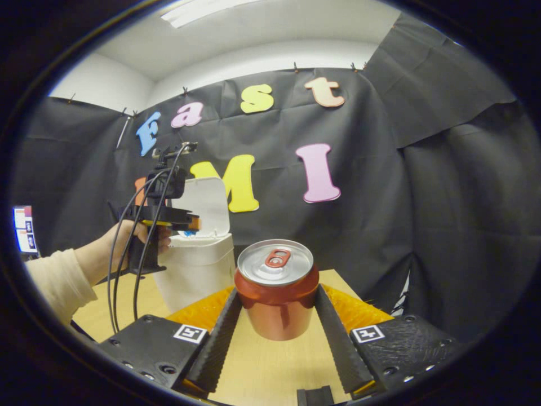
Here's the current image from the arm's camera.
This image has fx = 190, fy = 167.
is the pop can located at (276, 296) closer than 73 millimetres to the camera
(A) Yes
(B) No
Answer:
B
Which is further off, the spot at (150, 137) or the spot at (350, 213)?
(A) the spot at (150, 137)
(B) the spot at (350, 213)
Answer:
A
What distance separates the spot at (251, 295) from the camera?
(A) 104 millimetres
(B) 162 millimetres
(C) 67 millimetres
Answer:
A
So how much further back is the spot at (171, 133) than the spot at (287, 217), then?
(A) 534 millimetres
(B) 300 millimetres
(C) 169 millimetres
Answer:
C
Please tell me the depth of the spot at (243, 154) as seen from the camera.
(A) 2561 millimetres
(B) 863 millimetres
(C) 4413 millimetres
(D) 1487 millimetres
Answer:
B
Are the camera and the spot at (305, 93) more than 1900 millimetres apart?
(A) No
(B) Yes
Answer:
A
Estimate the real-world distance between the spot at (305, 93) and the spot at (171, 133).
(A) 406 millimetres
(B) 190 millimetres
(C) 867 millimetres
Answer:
C
